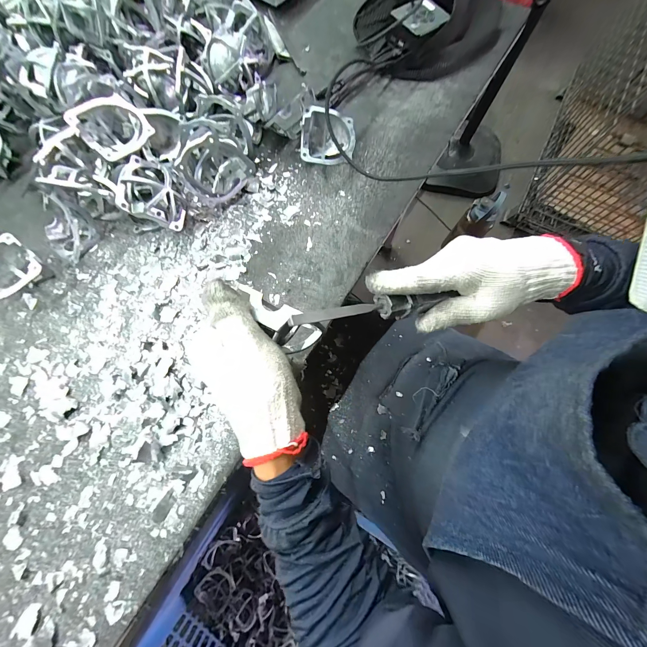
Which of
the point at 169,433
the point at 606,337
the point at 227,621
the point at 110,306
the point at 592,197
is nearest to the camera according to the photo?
the point at 606,337

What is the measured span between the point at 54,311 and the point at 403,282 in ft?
1.509

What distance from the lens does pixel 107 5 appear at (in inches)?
15.32

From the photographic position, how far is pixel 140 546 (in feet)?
1.022

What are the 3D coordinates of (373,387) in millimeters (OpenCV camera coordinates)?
(77, 98, 432)

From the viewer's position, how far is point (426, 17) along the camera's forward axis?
1.573 ft

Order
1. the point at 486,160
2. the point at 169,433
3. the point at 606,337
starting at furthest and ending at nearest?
the point at 486,160
the point at 169,433
the point at 606,337

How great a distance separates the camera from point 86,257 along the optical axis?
0.404 metres

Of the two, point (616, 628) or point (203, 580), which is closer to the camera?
point (616, 628)

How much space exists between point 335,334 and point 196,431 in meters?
0.302

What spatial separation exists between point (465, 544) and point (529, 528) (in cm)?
4.2

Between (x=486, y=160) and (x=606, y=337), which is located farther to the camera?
(x=486, y=160)

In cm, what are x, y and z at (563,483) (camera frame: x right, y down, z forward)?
(12.2, 8.1, 14.2)

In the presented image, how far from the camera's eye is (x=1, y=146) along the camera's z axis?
0.416 metres

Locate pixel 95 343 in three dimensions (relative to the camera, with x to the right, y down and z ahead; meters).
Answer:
(-0.302, 0.027, 0.372)

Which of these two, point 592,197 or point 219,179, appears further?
point 592,197

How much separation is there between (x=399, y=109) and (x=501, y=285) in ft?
1.319

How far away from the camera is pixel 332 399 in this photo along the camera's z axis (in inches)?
18.35

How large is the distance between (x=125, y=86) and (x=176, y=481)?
541mm

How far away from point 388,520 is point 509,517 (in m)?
0.245

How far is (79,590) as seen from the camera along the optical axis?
0.989 ft

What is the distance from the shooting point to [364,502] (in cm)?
39.2

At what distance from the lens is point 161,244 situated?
408mm
